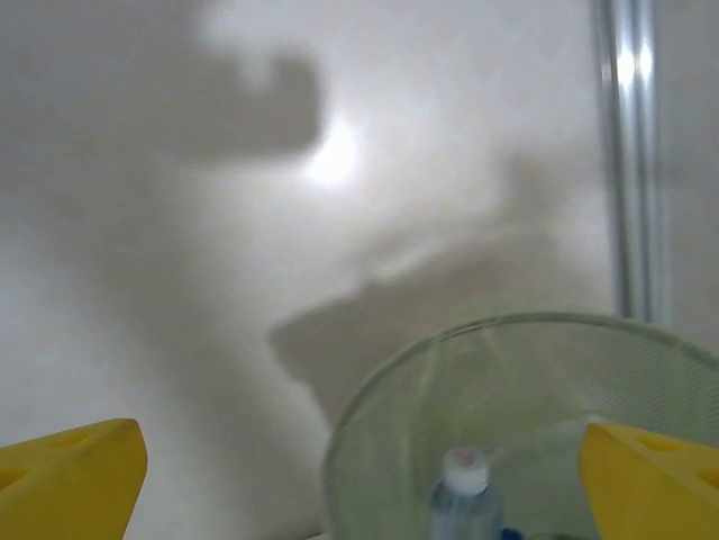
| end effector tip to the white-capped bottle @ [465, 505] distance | 30 centimetres |
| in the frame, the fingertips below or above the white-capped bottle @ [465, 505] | above |
